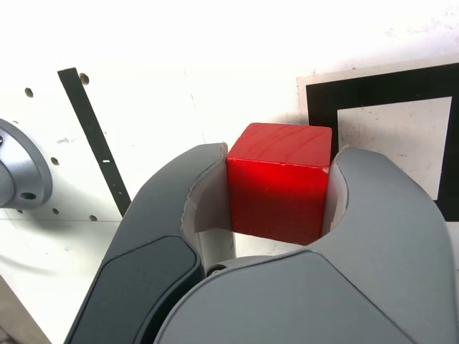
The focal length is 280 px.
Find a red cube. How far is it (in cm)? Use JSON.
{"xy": [277, 163], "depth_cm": 10.3}
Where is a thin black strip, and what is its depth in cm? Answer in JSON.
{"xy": [69, 77], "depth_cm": 22.4}
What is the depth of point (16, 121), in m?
0.263
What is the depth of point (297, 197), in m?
0.106
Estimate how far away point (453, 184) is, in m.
0.180
